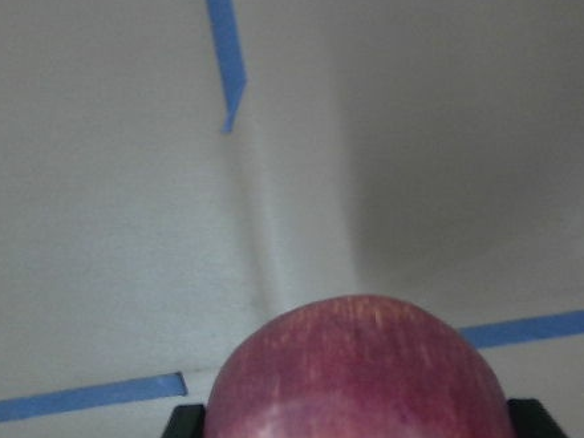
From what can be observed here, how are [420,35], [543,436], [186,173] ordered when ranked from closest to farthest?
[543,436] < [420,35] < [186,173]

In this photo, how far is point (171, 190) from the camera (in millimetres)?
252

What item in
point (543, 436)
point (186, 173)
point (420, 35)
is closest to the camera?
point (543, 436)

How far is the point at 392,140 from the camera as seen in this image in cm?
23.8

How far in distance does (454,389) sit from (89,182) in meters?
0.17

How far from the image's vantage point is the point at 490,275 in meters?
0.24

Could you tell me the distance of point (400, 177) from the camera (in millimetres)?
240

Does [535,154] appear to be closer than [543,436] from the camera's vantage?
No

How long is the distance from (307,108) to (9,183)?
0.13 m

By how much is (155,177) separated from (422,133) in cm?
10.8

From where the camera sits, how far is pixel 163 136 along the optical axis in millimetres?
249

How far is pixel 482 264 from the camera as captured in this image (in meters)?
0.24

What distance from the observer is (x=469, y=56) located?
228mm

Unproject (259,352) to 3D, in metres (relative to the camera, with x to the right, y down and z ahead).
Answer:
(-0.008, 0.034, 0.158)

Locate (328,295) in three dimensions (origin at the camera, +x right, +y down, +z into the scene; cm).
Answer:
(1.5, 3.1, 25.2)

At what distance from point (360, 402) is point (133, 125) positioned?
0.16m

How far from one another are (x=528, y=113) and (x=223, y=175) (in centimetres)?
12.0

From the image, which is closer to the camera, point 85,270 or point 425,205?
point 425,205

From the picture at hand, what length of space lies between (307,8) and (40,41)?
0.11 m

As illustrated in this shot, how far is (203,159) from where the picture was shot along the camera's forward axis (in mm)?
248

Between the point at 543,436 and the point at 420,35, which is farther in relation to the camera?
the point at 420,35

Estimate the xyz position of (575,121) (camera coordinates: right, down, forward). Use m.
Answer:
(0.106, -0.037, 0.228)

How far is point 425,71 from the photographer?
231 millimetres
